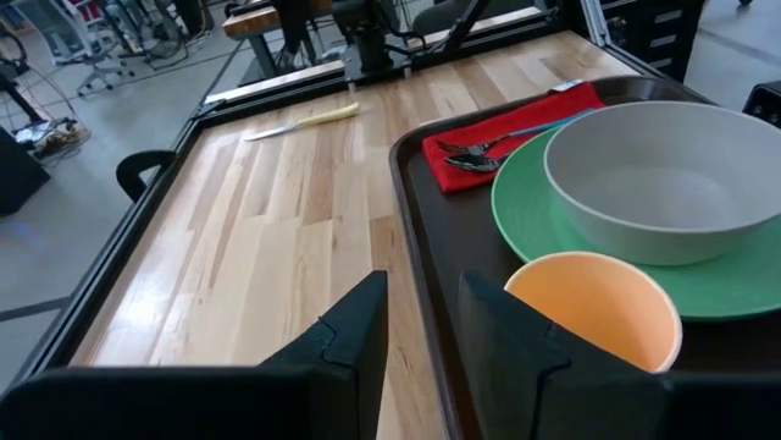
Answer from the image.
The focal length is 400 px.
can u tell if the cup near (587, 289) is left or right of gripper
In the photo, the cup near (587, 289) is found to the right of the gripper.
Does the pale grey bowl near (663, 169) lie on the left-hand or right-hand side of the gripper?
In the photo, the pale grey bowl near (663, 169) is found to the right of the gripper.
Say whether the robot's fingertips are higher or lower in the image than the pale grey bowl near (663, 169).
The robot's fingertips are lower in the image.
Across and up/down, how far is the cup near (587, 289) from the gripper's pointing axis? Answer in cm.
The sideways and vertical offset from the gripper's axis to the cup near (587, 289) is 11.0 cm to the right and 6.6 cm down.
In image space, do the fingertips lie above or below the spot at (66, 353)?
In the picture, the fingertips are above the spot at (66, 353).
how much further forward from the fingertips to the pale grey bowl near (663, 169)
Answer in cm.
The fingertips would come level with the pale grey bowl near (663, 169) after a forward move of 27.1 cm.
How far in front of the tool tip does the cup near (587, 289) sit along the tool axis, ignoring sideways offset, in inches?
In the gripper's forward direction, the gap from the tips to the cup near (587, 289) measures 4.7 in.
